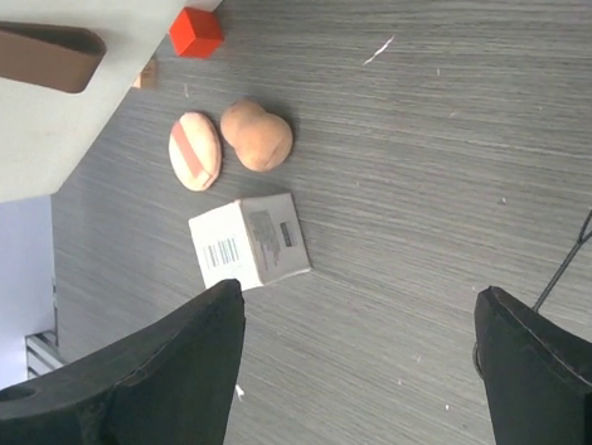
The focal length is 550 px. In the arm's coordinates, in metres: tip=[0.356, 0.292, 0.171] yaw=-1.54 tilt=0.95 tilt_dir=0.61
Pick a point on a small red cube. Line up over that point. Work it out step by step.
Small red cube: at (195, 32)
Spot straight below the gripper: (550, 235)
Offset right in the picture ≈ -0.241 m
Offset up in the picture ≈ 0.126 m
Picture right, in the arm's axes = (cos(yaw), sin(yaw)) = (cos(-1.54), sin(-1.54)) = (0.031, -1.000)
Picture up, in the arm's axes = (-sin(yaw), cos(yaw)) = (1.000, 0.031)
Move = offset right × picture right + offset up × picture up = -0.241 × (0.031, -1.000) + 0.126 × (1.000, 0.031) = (0.119, 0.245) m
Goal = tip + move = (0.356, 0.292) + (0.119, 0.245) = (0.475, 0.537) m
Length of the move = √(0.119² + 0.245²) = 0.272 m
Lined up before the move (within 0.02 m)? 0.272 ≥ 0.02, so no
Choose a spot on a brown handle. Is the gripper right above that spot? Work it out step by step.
Brown handle: at (43, 54)
Spot straight below the gripper: (550, 235)
Offset right in the picture ≈ -0.095 m
Offset up in the picture ≈ 0.070 m
Picture right, in the arm's axes = (cos(yaw), sin(yaw)) = (cos(-1.54), sin(-1.54)) = (0.031, -1.000)
Picture up, in the arm's axes = (-sin(yaw), cos(yaw)) = (1.000, 0.031)
Move = offset right × picture right + offset up × picture up = -0.095 × (0.031, -1.000) + 0.070 × (1.000, 0.031) = (0.067, 0.097) m
Goal = tip + move = (0.356, 0.292) + (0.067, 0.097) = (0.423, 0.389) m
Length of the move = √(0.067² + 0.097²) = 0.118 m
Lined up (within 0.02 m)? 0.118 ≥ 0.02, so no
